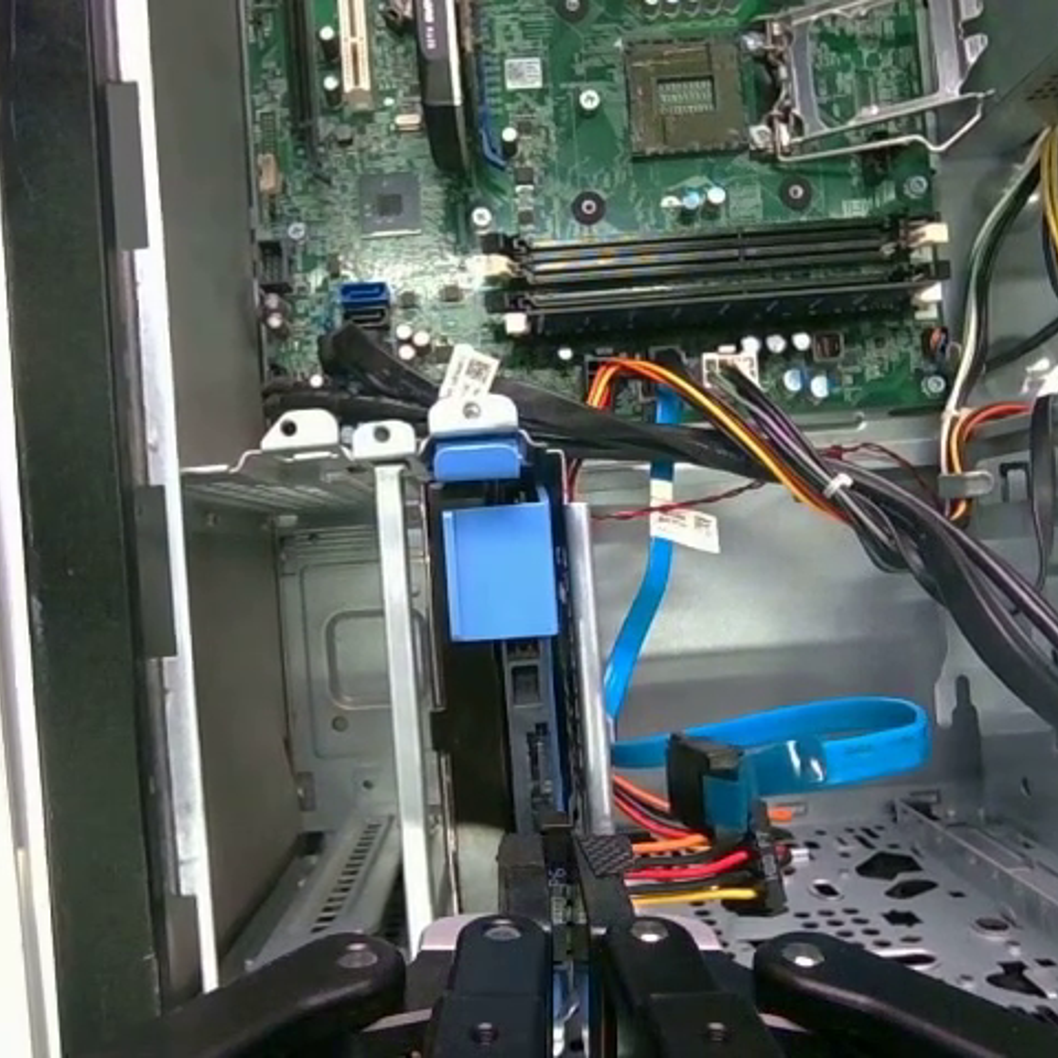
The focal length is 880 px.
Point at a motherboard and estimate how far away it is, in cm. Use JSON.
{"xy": [549, 186], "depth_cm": 31.7}
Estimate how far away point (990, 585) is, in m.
0.233
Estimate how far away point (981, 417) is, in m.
0.290
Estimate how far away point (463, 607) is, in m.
0.172
